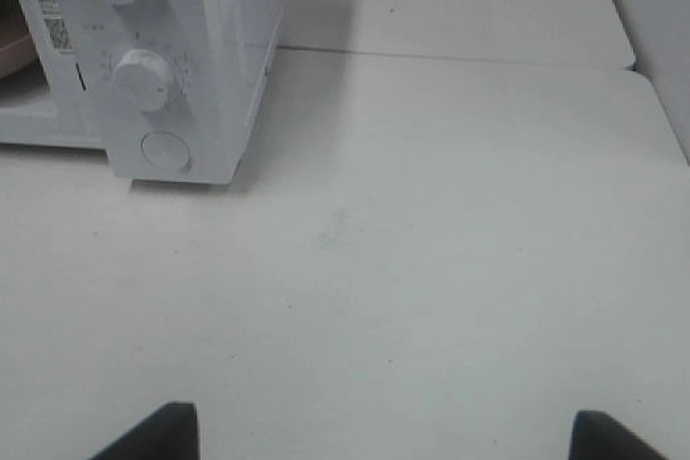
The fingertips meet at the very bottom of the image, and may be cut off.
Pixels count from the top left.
Query: How far forward, along the gripper's axis, is the round button seen at (166, 150) from the tips of the jaws? Use m. A rough figure will do.
Result: 0.40 m
Query: What's the move from fingertips to the microwave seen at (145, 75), per gripper axis? Use m. A rough figure will do.
Result: left: 0.15 m, then up: 0.04 m, then forward: 0.36 m
Query: Does the round button seen at (166, 150) lie on the left-hand or right-hand side of the gripper?
Result: left
